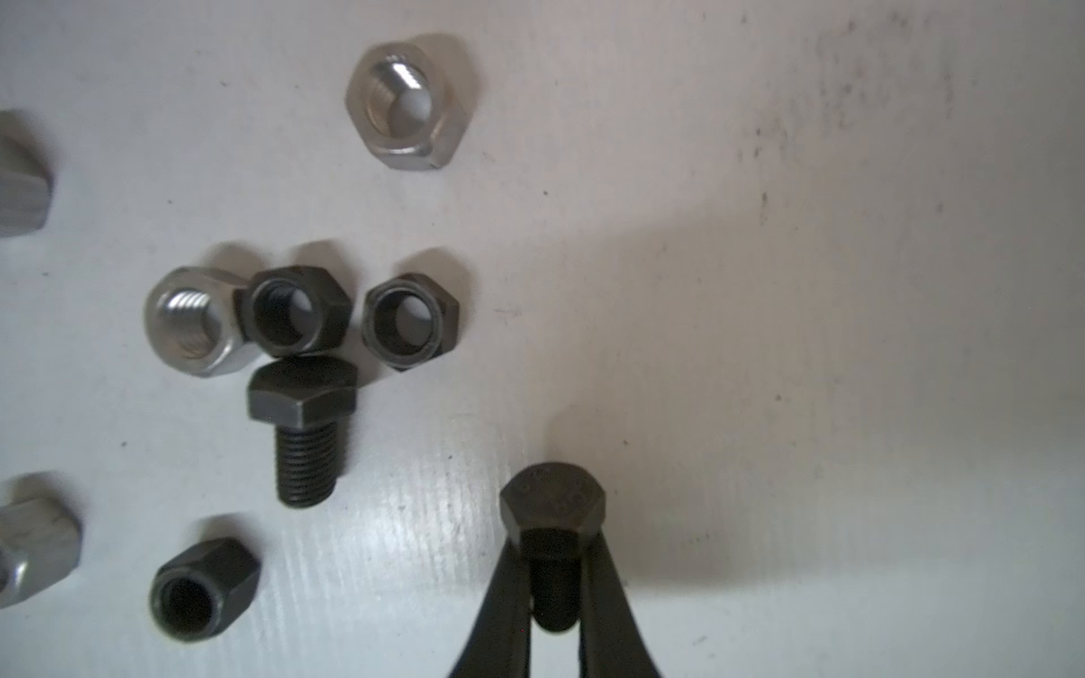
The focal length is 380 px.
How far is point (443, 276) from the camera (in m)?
0.10
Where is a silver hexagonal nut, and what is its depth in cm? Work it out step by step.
Location: (198, 337)
Edges: (145, 330), (239, 314)
Size in the image = √((239 − 145)² + (330 − 314)²) = 95 px
True size ≈ 2.4 cm
Distance = focal length × true size / size in the image = 380 × 2.4 / 95 = 9.6 cm
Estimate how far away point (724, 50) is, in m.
0.10
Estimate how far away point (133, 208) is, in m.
0.10
